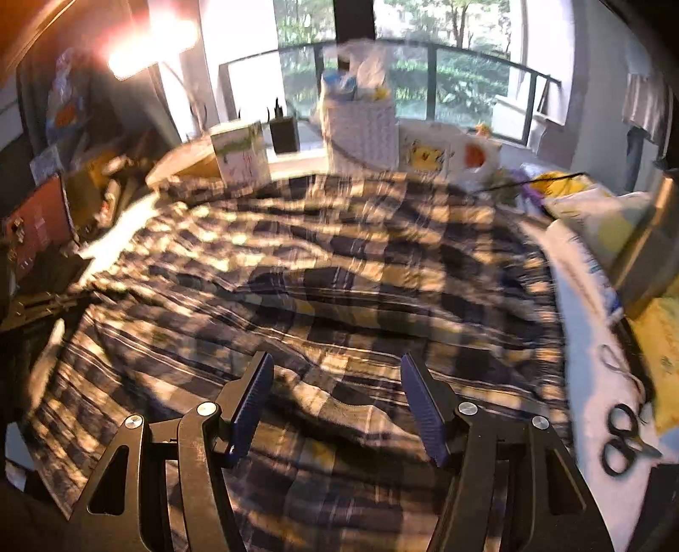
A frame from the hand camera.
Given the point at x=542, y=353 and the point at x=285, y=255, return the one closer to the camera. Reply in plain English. The point at x=542, y=353 sits closer.
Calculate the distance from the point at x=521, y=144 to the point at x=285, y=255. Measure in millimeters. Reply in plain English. Estimated: 2135 millimetres.
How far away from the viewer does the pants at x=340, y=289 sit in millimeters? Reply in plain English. About 178 millimetres.
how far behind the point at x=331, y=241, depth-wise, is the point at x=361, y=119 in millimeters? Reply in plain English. Just about 43 millimetres.
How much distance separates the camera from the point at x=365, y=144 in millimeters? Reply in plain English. Around 291 millimetres.
